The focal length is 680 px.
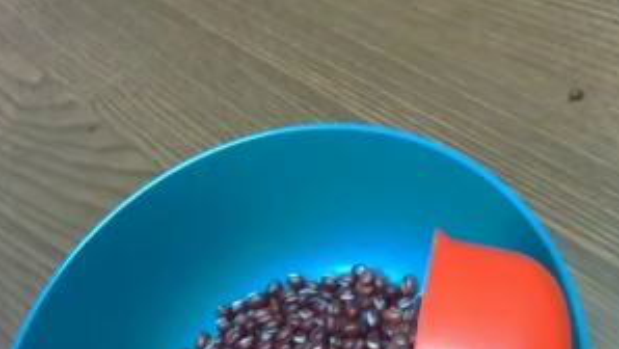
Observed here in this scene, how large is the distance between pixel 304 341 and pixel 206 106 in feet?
0.651

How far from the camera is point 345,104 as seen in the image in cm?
38.0

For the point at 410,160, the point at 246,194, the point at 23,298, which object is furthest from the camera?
the point at 23,298

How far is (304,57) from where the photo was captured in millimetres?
413

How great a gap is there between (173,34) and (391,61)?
0.151m

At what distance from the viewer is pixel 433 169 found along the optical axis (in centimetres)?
21.6

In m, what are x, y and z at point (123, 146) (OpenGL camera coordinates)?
(-0.103, 0.015, -0.406)

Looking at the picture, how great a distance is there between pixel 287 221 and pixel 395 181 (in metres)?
0.048

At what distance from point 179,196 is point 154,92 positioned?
0.202 meters

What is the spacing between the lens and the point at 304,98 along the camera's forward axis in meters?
0.392

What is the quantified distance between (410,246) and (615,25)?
0.210 metres

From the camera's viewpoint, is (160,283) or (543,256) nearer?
(543,256)

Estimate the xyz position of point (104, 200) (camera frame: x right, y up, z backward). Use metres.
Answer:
(-0.108, -0.015, -0.384)

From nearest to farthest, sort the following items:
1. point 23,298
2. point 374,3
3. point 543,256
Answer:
point 543,256 < point 23,298 < point 374,3

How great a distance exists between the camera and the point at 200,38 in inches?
17.67

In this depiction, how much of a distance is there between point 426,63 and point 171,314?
20.9 centimetres

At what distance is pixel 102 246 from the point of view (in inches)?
9.13

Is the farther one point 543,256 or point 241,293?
point 241,293

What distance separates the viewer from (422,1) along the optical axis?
416 mm

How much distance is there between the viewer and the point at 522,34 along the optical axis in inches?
14.85

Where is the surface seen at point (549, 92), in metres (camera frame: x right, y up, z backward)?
(0.128, 0.044, -0.347)

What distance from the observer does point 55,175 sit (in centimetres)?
40.6

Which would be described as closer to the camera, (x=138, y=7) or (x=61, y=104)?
(x=61, y=104)
